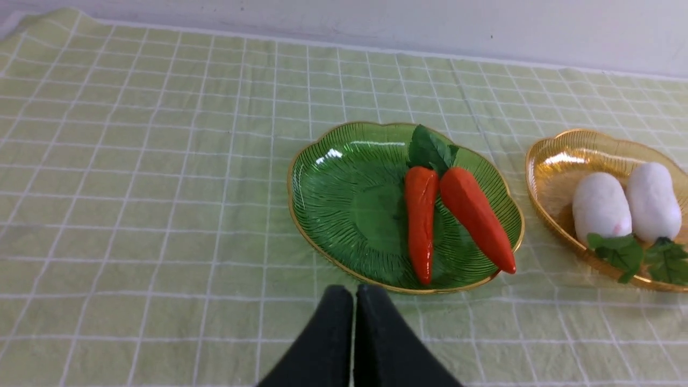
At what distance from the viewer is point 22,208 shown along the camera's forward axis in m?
0.475

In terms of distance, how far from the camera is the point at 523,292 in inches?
19.13

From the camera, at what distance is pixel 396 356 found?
8.2cm

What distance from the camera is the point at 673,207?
541 mm

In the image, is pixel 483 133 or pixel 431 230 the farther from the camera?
pixel 483 133

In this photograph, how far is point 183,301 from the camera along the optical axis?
16.86 inches

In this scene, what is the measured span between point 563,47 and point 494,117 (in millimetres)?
259

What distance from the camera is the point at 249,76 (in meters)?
0.696

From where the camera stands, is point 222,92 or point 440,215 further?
point 222,92

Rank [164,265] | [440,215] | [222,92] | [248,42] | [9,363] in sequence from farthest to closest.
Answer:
[248,42]
[222,92]
[440,215]
[164,265]
[9,363]

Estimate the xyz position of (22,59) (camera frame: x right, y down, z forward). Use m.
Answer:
(-0.427, -0.184, 0.641)

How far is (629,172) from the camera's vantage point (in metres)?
0.636

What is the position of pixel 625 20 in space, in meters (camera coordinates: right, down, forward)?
(0.473, -0.304, 0.826)

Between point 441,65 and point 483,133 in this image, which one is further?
point 441,65

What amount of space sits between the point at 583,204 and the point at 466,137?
18.9 centimetres

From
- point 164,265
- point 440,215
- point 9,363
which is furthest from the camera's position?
point 440,215

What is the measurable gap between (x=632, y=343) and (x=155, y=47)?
706mm

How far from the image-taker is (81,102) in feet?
1.972

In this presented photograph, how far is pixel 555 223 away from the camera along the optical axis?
0.516 m

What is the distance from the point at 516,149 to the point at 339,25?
0.347 m

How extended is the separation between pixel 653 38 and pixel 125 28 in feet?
2.896

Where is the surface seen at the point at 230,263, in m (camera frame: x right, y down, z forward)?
(-0.111, 0.061, 0.465)

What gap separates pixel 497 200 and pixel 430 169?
8.1cm
